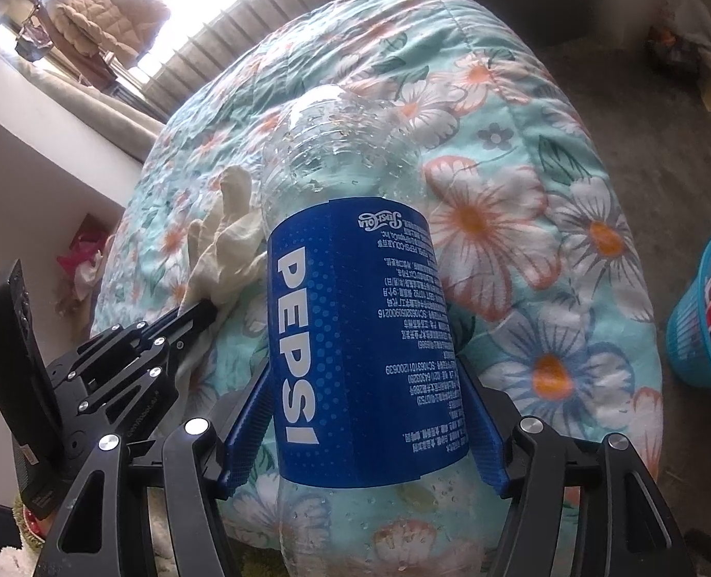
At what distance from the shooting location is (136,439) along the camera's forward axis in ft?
0.353

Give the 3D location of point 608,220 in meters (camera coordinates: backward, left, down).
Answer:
(-0.100, -0.106, -0.029)

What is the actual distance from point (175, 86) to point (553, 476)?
8.884ft

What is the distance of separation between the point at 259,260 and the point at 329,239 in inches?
3.76

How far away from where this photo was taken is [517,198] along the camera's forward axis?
4.48 inches

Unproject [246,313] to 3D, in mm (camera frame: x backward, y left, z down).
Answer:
(-175, 63, 14)

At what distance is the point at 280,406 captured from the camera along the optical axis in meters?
0.089

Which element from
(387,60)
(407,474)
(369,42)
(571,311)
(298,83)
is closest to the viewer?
(407,474)

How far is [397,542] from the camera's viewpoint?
0.101 metres

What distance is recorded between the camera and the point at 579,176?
0.109 m

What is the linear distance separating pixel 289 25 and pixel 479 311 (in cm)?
49.6

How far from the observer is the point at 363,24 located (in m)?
0.227

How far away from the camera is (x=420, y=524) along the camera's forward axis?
0.100 metres

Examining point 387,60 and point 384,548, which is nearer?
point 384,548

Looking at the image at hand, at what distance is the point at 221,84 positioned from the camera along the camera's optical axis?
0.374 m

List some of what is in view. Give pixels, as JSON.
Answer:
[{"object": "blue plastic waste basket", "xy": [692, 354]}, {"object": "empty clear Pepsi bottle", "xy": [357, 338]}]

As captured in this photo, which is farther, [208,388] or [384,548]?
[208,388]

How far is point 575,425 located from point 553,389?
0.056 feet
